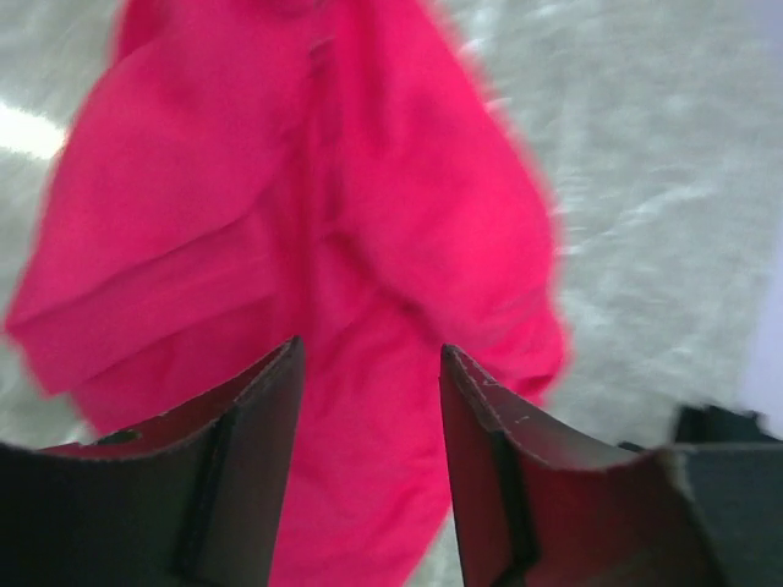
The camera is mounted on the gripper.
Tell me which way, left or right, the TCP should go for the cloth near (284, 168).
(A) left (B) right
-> A
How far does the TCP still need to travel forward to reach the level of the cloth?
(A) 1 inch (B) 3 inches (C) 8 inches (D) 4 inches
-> D
